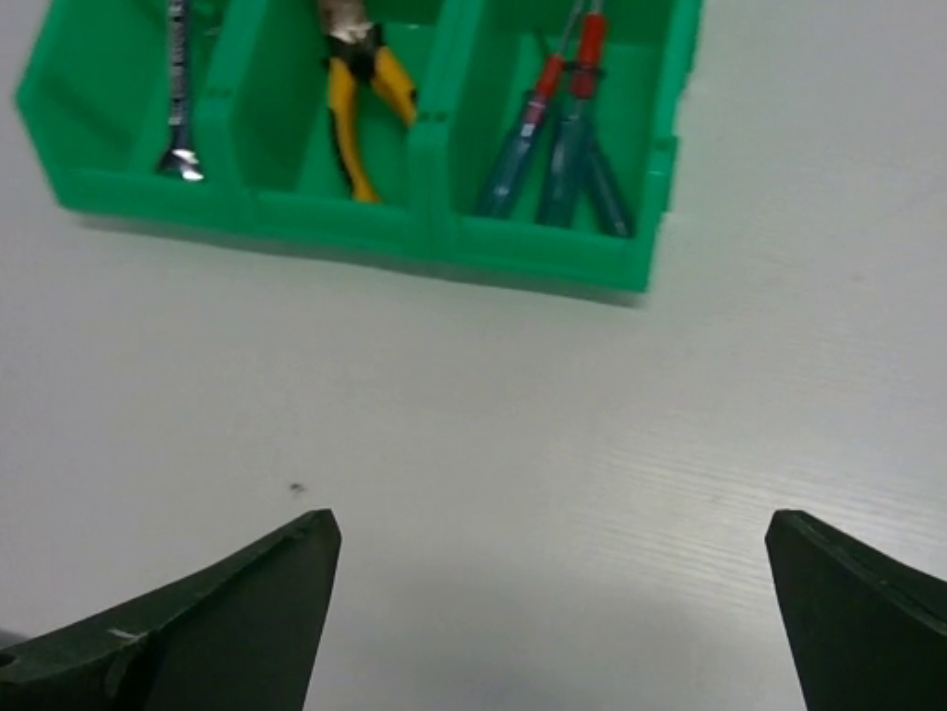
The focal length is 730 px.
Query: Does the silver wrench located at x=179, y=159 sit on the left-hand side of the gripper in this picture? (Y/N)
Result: Y
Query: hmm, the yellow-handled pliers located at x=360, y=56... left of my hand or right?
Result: Left
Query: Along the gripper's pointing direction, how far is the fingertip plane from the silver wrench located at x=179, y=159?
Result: About 33 cm
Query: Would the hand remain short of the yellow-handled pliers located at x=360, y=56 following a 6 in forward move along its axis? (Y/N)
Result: Y
